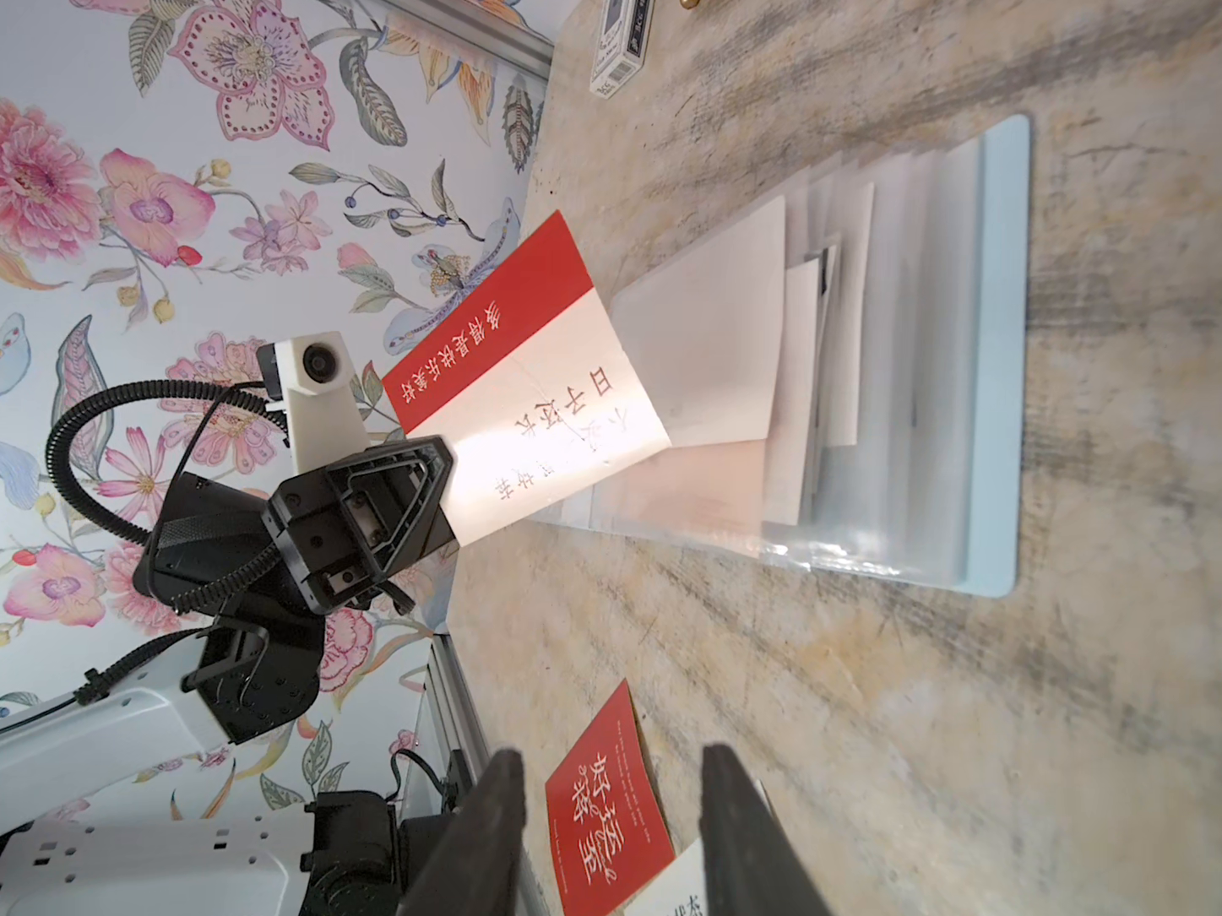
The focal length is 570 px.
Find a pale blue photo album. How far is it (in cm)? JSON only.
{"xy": [996, 376], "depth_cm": 17.9}
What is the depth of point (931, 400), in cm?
19.1
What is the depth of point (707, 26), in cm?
36.9
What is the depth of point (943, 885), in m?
0.17
